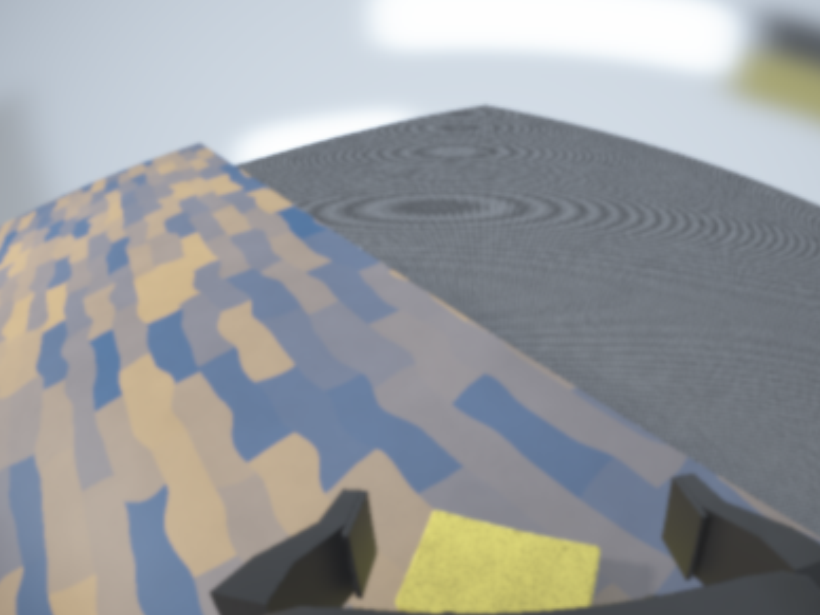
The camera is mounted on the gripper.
Does the ray from the fingers go within 4 cm of the spot at column 482, row 362? (Y/N) Answer: Y
What lateral offset do the fingertips have to make up to be aligned with the sponge? Answer: 0.6 cm to the left
Is the target, the spot at column 199, row 303, left or right of where the fingers are? Answer: left
With 13 cm more along my pointing direction, would I still be short of the sponge? (Y/N) Answer: N
What's the straight-line gap from fingertip to the spot at column 518, row 597? Answer: 9.2 cm
How far past the fingertips, in the pointing direction, is the spot at column 199, row 303? Answer: 29.5 cm
